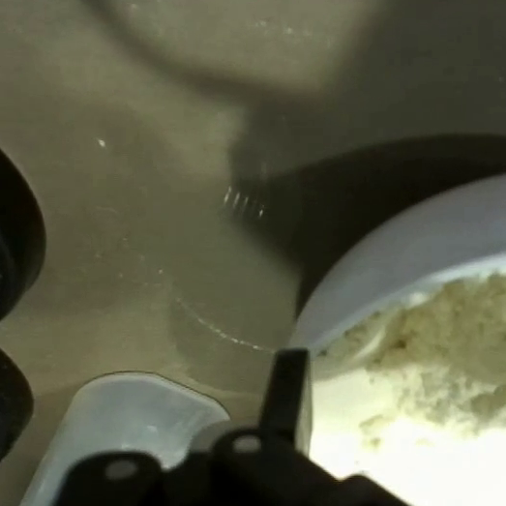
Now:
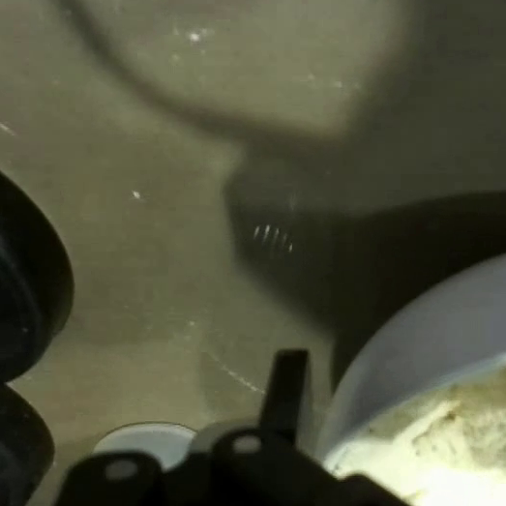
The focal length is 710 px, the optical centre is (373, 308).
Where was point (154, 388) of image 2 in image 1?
[127, 337]
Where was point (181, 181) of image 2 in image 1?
[145, 129]
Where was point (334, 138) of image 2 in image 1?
[289, 85]
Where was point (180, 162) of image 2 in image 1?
[143, 110]
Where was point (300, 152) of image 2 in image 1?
[257, 99]
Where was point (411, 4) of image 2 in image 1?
out of view
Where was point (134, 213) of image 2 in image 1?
[102, 162]
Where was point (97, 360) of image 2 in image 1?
[71, 310]
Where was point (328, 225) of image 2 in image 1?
[287, 171]
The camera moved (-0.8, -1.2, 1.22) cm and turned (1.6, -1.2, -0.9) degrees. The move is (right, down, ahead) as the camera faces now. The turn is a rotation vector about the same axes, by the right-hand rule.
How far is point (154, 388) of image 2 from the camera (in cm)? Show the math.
In image 1: (127, 337)
Lens distortion: small
Corrected for the turn = (127, 337) rotated by (-1.6, 1.2, 0.9) degrees = (143, 353)
Parallax in y = 353 − 388 = -35 px
Pixels from centre = 353 − 308 = 45 px
Depth = (focal length × move down − pixels from centre × move ahead) ÷ parallax = (710 × (-1.2) − 45 × 1.22) ÷ (-35) = (-852 − 54.9) ÷ (-35) = -906.9 ÷ (-35) = 25.9 cm
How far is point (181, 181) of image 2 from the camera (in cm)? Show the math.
In image 1: (145, 129)
Lens distortion: small
Corrected for the turn = (145, 129) rotated by (-1.6, 1.2, 0.9) degrees = (165, 148)
Parallax in y = 148 − 181 = -33 px
Pixels from centre = 148 − 308 = -160 px
Depth = (focal length × move down − pixels from centre × move ahead) ÷ parallax = (710 × (-1.2) − (-160) × 1.22) ÷ (-33) = (-852 − (-195.2)) ÷ (-33) = -656.8 ÷ (-33) = 19.9 cm
